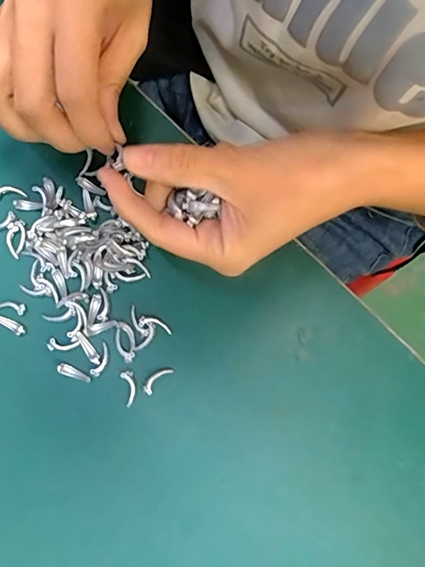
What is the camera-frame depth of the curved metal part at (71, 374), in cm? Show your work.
Edges: (56, 366), (91, 379)
Real span parallel to the image plane ~ 2.1 cm
Span in pixels = sqrt((91 - 56)**2 + (379 - 366)**2) = 37 px
Focal length ~ 450 px
Distance = focal length * real span / span in pixels = 450 * 2.1 / 37 = 25.5 cm
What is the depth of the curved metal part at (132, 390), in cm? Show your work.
Edges: (124, 370), (131, 405)
Real span parallel to the image plane ~ 2.0 cm
Span in pixels = sqrt((131 - 124)**2 + (405 - 370)**2) = 36 px
Distance = focal length * real span / span in pixels = 450 * 2.0 / 36 = 25.0 cm
